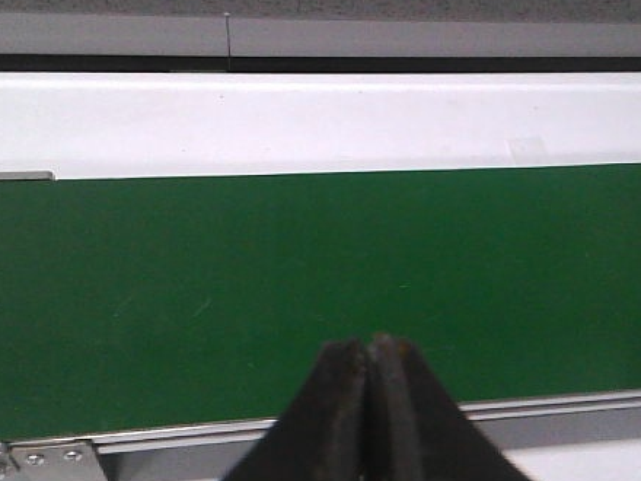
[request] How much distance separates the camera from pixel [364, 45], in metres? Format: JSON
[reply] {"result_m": 0.560}
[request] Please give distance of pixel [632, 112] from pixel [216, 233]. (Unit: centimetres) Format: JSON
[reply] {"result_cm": 37.2}
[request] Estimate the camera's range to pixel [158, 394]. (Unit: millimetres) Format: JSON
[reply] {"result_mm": 332}
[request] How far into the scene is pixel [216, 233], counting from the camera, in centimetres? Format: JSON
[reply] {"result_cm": 38.7}
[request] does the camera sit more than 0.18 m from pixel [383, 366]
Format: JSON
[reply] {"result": false}
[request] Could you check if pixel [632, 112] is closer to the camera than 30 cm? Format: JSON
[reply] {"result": false}
